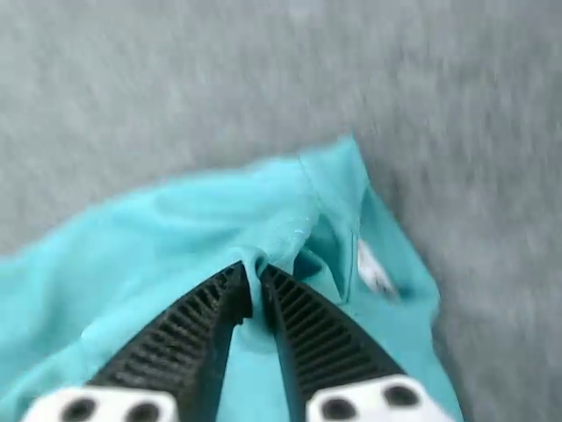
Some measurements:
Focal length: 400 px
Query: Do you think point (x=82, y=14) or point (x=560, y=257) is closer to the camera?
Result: It's point (x=560, y=257).
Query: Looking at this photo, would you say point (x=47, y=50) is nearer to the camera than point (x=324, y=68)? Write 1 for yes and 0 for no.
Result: 0
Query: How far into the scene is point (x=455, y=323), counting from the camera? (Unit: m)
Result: Looks like 0.18 m.
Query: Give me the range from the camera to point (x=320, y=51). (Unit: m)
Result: It's about 0.19 m away.
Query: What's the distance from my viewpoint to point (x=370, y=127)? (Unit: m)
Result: I'd say 0.19 m.
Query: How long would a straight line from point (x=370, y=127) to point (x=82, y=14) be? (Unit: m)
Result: Somewhere around 0.18 m.
